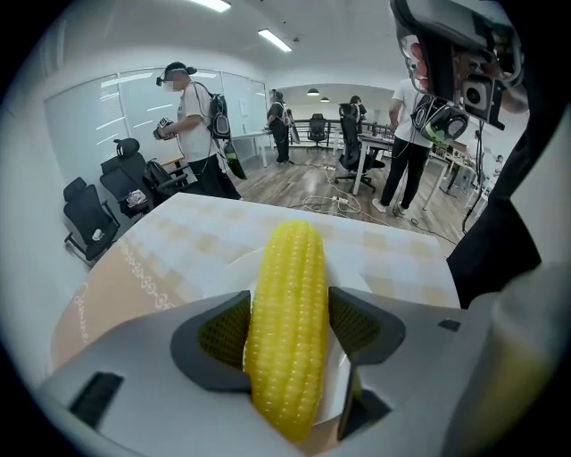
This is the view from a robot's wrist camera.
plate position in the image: (234, 264)
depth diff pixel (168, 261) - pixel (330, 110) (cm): -380.3
